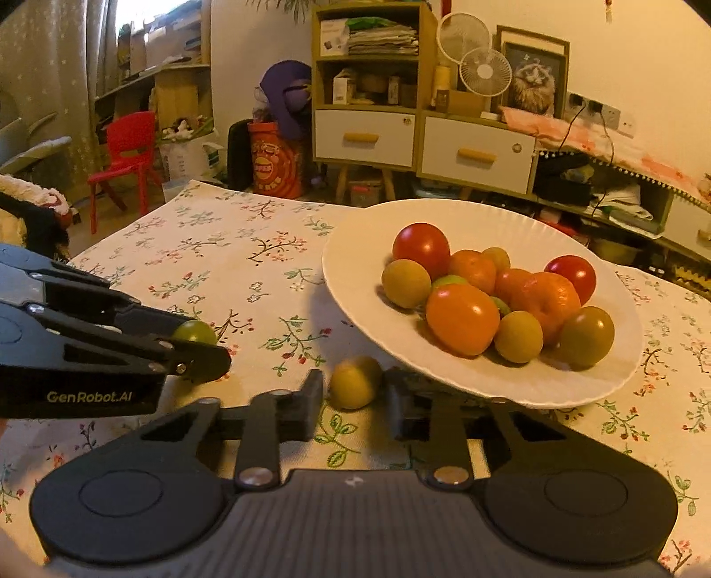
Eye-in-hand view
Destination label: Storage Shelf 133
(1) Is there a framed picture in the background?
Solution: Yes, there is.
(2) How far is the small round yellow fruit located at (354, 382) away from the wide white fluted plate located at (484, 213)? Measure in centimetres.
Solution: About 19.4 centimeters.
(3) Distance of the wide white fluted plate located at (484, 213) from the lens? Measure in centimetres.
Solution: About 25.9 centimeters.
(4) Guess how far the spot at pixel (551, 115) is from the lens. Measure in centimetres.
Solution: About 91.6 centimeters.
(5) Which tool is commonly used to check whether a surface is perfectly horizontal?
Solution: A spirit level
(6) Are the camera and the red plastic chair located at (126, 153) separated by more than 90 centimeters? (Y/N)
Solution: Y.
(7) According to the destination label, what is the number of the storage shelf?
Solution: The storage shelf number is 133.
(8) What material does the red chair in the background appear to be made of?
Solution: Plastic
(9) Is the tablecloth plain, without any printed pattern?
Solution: No, the tablecloth has a printed floral pattern.
